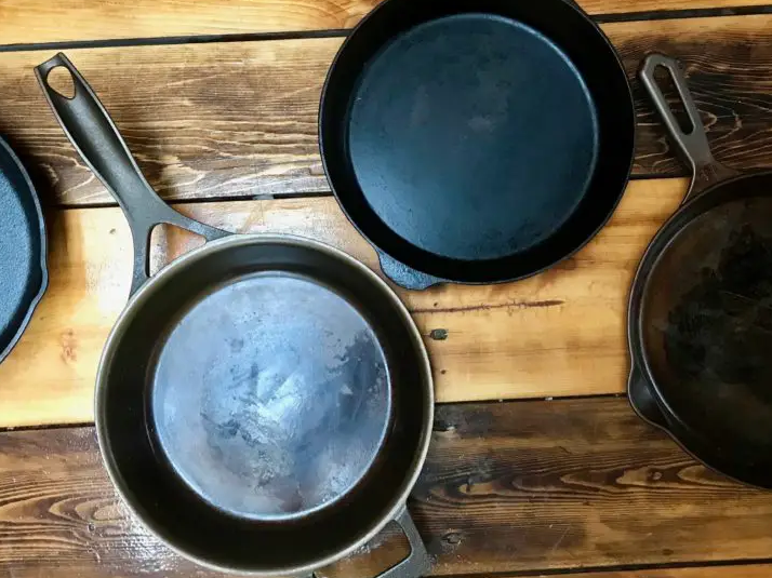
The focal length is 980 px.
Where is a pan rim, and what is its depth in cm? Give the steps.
Pixel: (240, 243)
Opposite edges: (128, 304), (410, 496)
Size in the image = √((410 − 128)² + (496 − 304)²) = 341 px
Physical size ≈ 25.5 cm
Distance from the camera = focal length × physical size / size in the image = 980 × 25.5 / 341 = 73.3 cm
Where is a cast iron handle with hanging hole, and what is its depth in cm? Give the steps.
Pixel: (114, 163)
Opposite edges: (45, 62), (147, 279)
Size in the image = √((147 − 45)² + (279 − 62)²) = 240 px
Physical size ≈ 18.2 cm
Distance from the camera = focal length × physical size / size in the image = 980 × 18.2 / 240 = 74.3 cm
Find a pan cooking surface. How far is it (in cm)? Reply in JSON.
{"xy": [770, 327], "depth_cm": 80.6}
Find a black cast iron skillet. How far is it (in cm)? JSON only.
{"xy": [253, 390], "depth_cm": 82.1}
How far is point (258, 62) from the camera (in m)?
0.822
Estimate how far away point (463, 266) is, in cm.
81.7
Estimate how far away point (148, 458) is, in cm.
81.5
